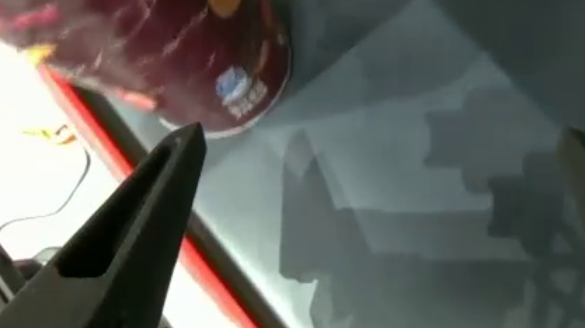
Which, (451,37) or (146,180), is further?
(451,37)

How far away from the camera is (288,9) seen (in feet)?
0.68

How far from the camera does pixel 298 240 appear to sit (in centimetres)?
19.0

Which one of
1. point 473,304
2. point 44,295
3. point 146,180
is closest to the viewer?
point 44,295

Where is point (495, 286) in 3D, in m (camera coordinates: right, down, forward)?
(0.081, 0.049, 0.174)

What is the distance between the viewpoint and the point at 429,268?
0.588ft

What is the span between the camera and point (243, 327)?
190 mm

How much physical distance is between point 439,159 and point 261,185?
7.6 centimetres

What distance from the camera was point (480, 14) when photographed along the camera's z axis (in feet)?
0.64

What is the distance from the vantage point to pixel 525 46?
0.19 m

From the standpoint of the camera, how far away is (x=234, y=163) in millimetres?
200

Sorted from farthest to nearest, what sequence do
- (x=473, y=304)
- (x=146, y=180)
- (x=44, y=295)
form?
(x=473, y=304) → (x=146, y=180) → (x=44, y=295)

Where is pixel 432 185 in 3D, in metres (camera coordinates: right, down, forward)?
(0.058, 0.009, 0.185)

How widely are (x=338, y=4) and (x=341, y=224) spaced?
0.10 metres

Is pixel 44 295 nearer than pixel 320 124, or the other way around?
pixel 44 295

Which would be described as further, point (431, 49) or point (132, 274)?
point (431, 49)

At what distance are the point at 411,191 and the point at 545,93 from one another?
2.86 inches

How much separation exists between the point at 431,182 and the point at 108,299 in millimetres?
139

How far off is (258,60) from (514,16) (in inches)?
4.58

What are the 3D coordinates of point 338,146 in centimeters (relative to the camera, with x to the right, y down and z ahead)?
(2.0, -0.7, 19.3)

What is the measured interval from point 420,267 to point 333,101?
0.256 feet

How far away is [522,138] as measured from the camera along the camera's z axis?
0.601 feet

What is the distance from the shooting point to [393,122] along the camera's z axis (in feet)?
0.63
